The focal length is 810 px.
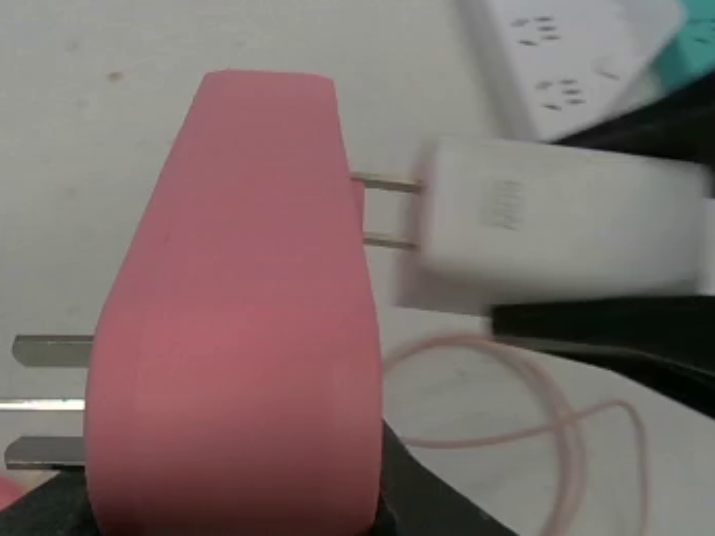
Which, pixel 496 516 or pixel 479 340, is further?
pixel 479 340

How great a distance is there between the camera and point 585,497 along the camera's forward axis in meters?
0.41

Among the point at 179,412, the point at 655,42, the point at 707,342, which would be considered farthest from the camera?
the point at 655,42

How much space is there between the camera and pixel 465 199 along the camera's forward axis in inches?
6.28

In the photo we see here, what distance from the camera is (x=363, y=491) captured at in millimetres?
85

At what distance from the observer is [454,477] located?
0.39m

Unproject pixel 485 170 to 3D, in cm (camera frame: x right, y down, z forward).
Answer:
(2.5, -1.9, 16.1)

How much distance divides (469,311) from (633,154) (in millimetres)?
47

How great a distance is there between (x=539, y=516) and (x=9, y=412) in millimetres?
251

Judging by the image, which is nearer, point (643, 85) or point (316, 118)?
point (316, 118)

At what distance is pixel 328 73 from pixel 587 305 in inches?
12.45

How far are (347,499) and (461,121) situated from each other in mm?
402

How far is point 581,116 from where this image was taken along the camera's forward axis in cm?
45.2

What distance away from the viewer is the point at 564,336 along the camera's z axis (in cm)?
16.3

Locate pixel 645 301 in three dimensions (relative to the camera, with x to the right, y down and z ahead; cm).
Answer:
(5.3, 0.6, 15.4)

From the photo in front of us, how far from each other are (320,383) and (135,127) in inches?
13.52

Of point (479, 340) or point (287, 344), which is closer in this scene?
point (287, 344)

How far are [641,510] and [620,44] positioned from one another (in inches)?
10.09

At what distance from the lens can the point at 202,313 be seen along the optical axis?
0.09m

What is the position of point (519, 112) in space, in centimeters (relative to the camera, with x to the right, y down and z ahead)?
(9.0, -8.7, 45.8)

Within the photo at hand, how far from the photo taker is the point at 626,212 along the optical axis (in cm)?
16.2

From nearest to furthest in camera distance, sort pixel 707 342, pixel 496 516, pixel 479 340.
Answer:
pixel 707 342
pixel 496 516
pixel 479 340

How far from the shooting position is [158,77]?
41.2cm
